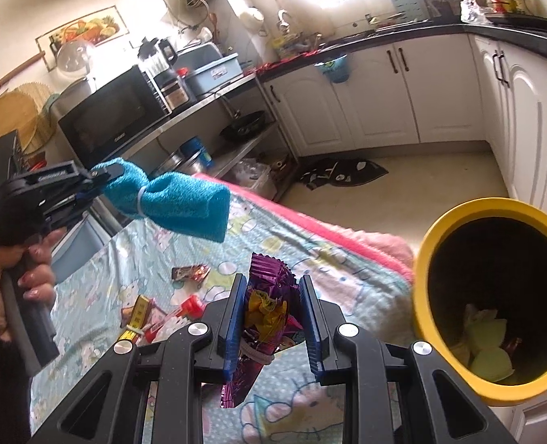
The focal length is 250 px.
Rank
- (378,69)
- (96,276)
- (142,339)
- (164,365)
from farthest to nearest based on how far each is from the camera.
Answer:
(378,69), (96,276), (142,339), (164,365)

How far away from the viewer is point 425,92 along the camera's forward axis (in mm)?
960

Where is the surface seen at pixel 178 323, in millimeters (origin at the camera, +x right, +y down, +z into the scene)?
(-109, 118, 256)

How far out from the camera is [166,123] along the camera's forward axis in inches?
37.14

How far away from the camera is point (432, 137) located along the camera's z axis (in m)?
1.115

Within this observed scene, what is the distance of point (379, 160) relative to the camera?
4.574 feet

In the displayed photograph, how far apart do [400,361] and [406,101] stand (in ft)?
4.489

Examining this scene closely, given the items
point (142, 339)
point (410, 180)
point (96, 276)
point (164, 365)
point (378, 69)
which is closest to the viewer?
point (164, 365)

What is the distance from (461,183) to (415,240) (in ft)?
1.447

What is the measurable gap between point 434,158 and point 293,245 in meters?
1.288

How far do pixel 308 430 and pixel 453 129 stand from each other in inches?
56.33

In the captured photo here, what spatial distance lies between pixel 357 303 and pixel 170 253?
0.366 metres

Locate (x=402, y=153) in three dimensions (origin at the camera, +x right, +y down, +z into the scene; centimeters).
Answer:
(76.8, -40.5, 129.2)

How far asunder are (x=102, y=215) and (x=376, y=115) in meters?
1.419

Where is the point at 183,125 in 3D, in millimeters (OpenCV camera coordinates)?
(-571, -617, 1423)

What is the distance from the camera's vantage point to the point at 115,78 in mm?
683

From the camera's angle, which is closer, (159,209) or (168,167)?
(159,209)

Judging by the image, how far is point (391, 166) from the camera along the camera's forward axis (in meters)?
1.307

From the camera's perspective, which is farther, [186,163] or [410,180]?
[410,180]

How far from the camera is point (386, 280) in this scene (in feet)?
0.717

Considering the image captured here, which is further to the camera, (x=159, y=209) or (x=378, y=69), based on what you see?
(x=378, y=69)

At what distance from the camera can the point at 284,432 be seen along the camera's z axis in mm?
159

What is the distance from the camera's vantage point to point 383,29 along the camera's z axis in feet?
3.022
